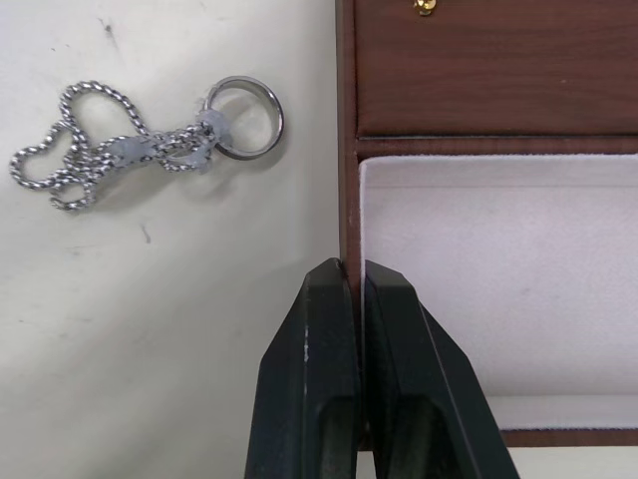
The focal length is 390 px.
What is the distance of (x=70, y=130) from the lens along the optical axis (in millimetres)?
94

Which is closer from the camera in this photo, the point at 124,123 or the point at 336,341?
the point at 336,341

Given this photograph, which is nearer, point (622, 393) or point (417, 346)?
point (417, 346)

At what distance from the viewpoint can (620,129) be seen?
89 millimetres

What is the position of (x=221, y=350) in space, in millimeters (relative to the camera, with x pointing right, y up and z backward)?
(-24, -28, -97)

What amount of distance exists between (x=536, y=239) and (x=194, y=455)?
104 millimetres

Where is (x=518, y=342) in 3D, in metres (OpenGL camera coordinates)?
(0.055, -0.029, -0.106)

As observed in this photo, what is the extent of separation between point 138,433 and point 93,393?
0.56 inches

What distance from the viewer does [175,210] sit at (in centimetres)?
9.8

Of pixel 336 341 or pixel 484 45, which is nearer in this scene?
pixel 336 341

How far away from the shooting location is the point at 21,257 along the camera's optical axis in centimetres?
9.1

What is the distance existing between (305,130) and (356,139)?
0.016 metres

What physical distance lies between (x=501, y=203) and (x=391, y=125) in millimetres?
39

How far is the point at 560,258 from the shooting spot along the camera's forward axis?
0.107m

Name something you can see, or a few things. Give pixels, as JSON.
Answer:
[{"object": "chain", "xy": [120, 151]}]

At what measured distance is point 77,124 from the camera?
3.72 inches

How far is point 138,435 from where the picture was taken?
9.2cm

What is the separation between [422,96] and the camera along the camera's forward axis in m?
0.088
